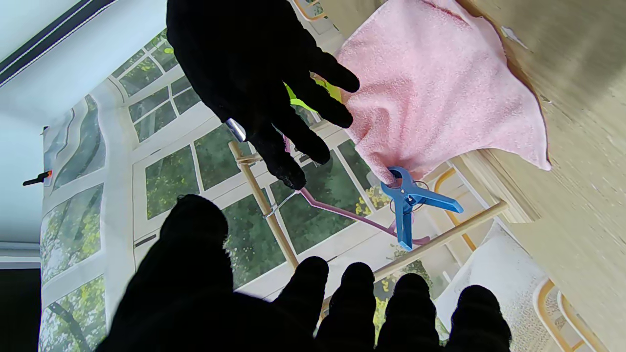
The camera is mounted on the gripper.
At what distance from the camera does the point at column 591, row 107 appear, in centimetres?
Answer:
approximately 19.5 centimetres
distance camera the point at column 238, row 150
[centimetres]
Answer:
approximately 50.2 centimetres
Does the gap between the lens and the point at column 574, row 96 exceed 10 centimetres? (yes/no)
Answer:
yes
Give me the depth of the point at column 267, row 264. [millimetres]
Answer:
approximately 677 millimetres
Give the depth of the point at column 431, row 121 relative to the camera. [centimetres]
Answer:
approximately 38.5 centimetres
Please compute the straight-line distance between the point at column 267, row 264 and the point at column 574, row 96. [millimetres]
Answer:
approximately 643 millimetres
